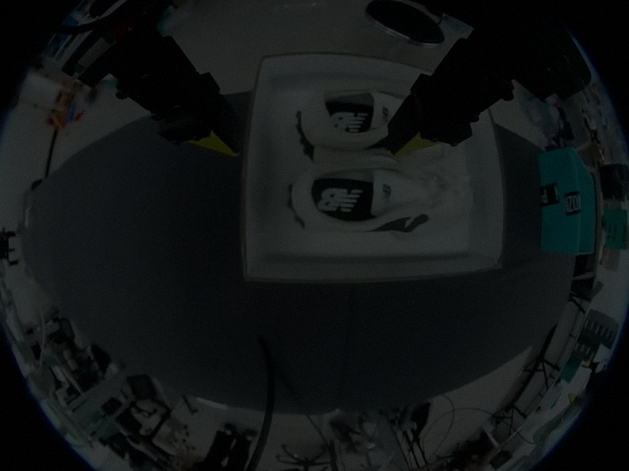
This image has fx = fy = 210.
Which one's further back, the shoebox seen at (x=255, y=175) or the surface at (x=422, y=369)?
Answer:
The surface at (x=422, y=369) is the farther one.
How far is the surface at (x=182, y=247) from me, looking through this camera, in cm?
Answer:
Somewhere near 32 cm.
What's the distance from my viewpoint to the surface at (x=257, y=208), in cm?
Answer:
The depth is 24 cm.
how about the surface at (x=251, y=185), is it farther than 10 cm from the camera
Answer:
Yep.
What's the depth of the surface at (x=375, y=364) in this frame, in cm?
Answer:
That's 34 cm.
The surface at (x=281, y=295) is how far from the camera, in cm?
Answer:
Maybe 33 cm.
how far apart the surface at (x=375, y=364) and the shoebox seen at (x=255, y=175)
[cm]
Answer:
Roughly 40 cm in a straight line.
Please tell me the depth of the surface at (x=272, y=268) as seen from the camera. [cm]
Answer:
It's 25 cm away.
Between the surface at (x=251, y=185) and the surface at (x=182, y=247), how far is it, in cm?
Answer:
~21 cm
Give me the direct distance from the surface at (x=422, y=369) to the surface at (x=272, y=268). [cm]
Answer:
40 cm
